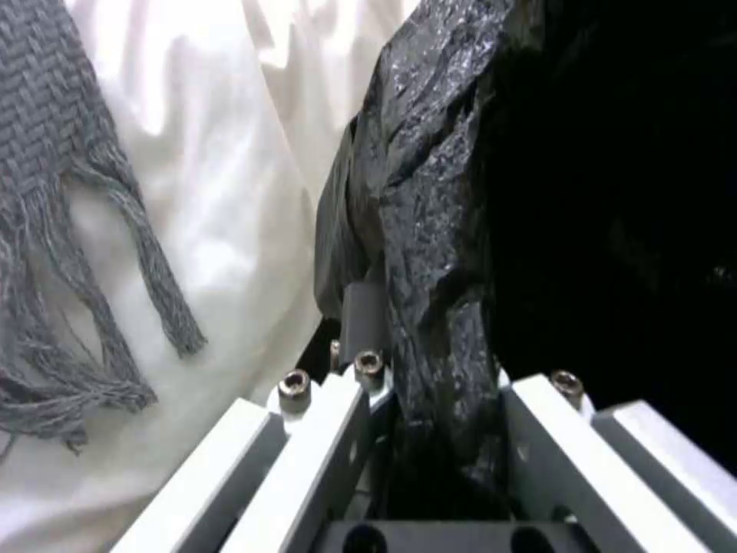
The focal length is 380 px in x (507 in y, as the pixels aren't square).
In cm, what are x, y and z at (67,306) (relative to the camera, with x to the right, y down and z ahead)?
(-13.8, 1.0, 17.1)

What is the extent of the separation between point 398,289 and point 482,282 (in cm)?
2.1

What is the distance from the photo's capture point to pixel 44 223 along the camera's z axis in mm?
167

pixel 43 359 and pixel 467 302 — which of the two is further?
pixel 43 359

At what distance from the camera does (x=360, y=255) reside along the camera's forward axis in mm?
130

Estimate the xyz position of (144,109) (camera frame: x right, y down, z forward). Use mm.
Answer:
(-116, -65, 193)

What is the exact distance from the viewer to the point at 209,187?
0.711 ft

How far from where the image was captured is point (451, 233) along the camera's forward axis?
9.1 centimetres

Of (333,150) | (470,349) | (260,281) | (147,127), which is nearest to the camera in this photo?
(470,349)

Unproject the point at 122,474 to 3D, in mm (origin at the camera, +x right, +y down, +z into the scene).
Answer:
(-124, 75, 187)

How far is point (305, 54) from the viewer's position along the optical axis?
0.266 meters

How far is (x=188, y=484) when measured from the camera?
0.223 ft

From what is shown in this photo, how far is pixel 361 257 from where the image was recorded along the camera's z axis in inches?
5.14

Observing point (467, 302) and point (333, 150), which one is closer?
point (467, 302)

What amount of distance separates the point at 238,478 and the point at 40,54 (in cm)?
18.4

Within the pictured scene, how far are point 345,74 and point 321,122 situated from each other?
1.60 inches

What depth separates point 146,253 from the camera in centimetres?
19.0

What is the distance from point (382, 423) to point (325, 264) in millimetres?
72

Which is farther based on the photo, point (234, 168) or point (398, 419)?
point (234, 168)

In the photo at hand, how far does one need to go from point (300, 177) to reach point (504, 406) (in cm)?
20.7

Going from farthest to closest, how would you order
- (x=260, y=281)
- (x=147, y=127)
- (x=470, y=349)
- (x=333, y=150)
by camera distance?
1. (x=333, y=150)
2. (x=260, y=281)
3. (x=147, y=127)
4. (x=470, y=349)

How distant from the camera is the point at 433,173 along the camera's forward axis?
96 mm

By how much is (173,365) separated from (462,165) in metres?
0.177
